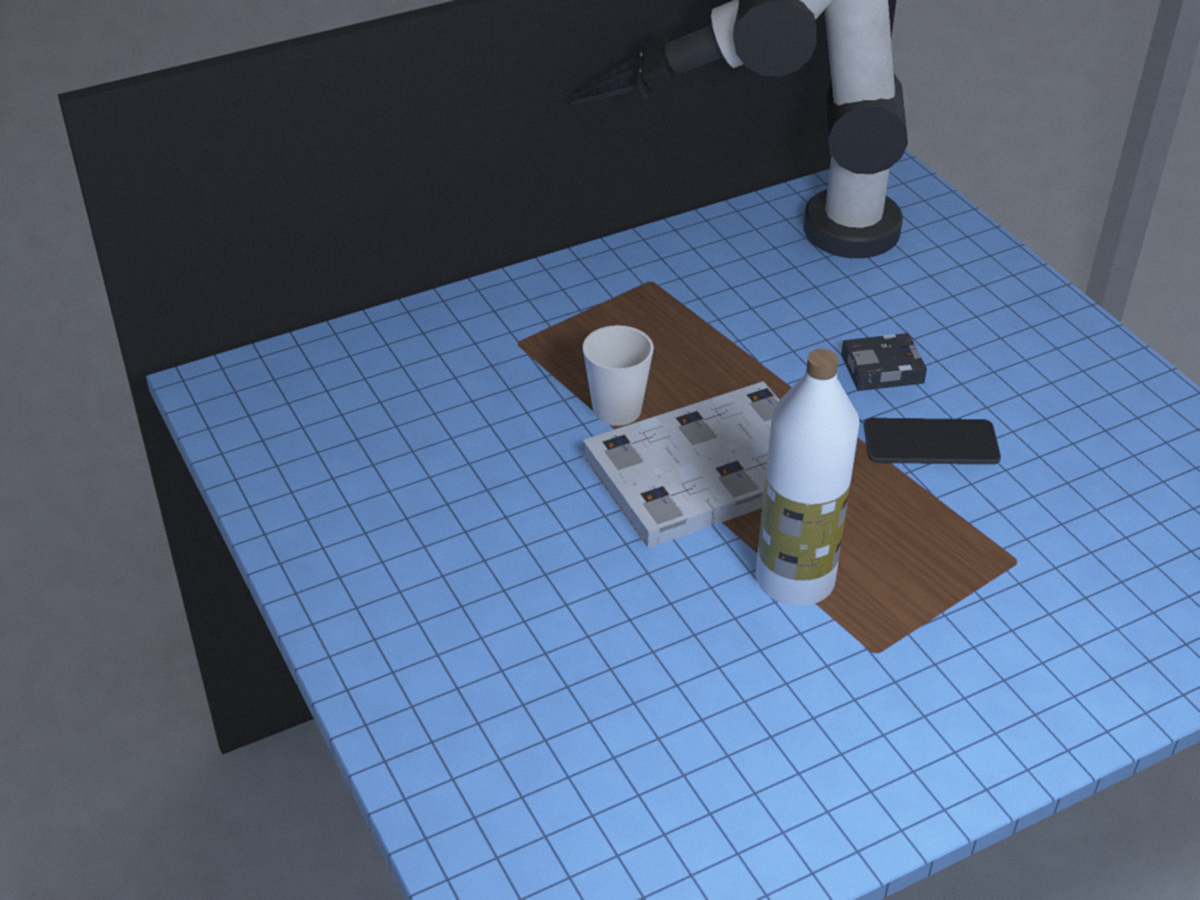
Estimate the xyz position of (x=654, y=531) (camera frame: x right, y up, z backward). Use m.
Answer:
(0.061, -0.091, -1.822)

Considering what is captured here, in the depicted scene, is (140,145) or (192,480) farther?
(192,480)

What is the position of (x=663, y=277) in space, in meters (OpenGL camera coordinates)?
(0.086, 0.234, -2.212)

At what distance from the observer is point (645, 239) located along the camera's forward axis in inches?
89.65

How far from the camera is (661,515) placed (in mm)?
1836

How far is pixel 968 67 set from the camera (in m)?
4.361

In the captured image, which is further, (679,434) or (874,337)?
(874,337)

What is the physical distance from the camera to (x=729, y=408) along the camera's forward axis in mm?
1972

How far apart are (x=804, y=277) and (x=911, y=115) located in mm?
2126

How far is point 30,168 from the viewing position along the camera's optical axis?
397.3 centimetres

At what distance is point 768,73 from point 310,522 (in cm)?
80.3

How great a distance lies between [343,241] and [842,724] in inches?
37.70

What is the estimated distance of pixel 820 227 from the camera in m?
2.241

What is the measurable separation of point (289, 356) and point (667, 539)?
574 millimetres

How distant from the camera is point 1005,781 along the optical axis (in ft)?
5.264

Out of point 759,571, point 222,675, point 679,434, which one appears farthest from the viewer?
point 222,675

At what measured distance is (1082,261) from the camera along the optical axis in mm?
3716

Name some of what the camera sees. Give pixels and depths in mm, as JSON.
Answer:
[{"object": "box", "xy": [883, 362], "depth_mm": 2040}, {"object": "bottle", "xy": [807, 485], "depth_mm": 1652}]
